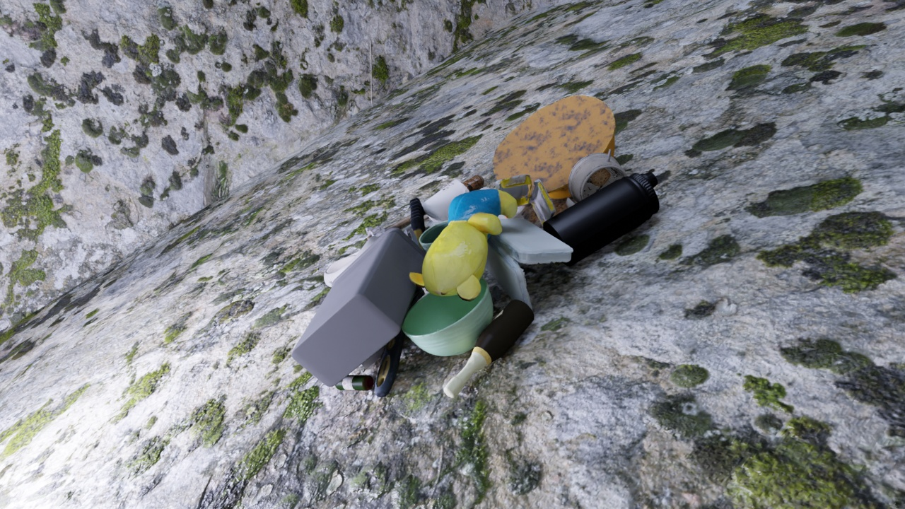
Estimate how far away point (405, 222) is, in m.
1.530
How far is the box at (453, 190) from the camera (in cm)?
146.7
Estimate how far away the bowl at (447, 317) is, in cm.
101.2
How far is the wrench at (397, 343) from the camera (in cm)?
110.0
